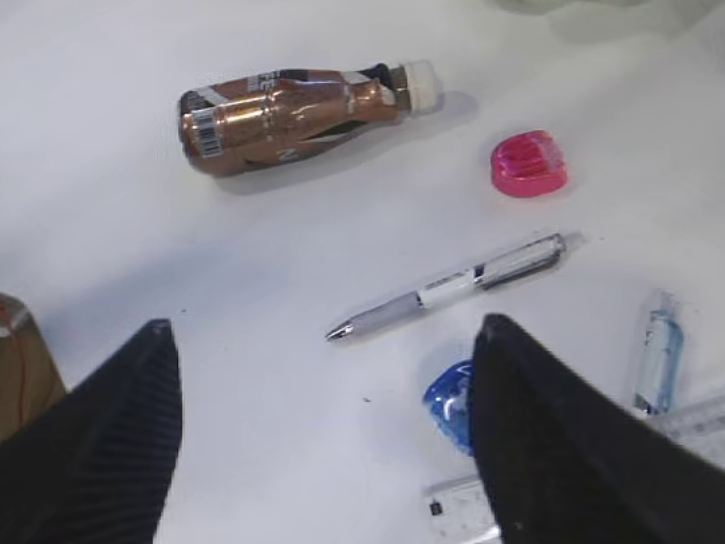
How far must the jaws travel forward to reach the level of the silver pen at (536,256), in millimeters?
207 millimeters

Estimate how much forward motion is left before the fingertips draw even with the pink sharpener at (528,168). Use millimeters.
250 millimeters

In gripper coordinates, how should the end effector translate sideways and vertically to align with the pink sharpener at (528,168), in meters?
right: 0.125 meters, down: 0.069 meters

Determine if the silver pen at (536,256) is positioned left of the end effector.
nope

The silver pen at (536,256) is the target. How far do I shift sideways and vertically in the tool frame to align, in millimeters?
right: 120 millimeters, down: 103 millimeters

